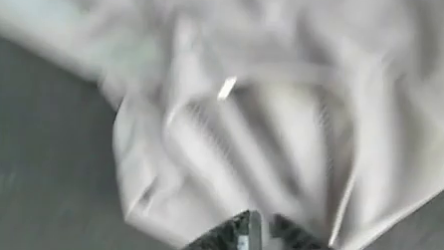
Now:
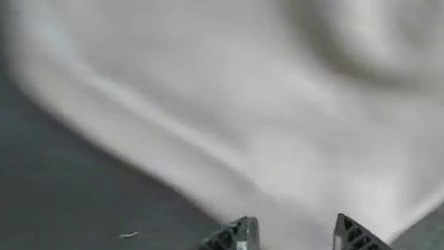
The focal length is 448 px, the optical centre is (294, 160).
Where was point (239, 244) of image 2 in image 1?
on the gripper
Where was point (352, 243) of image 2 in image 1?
on the gripper
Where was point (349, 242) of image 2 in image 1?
on the gripper
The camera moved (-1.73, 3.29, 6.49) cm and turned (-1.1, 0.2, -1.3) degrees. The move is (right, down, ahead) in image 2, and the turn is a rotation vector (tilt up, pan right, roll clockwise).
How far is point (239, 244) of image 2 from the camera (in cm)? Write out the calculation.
Match in image 1: it moves with the camera, so can't triangulate
Estimated depth ~ 11.9 cm
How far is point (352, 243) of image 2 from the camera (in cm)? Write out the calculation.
Match in image 1: it moves with the camera, so can't triangulate
Estimated depth ~ 11.6 cm
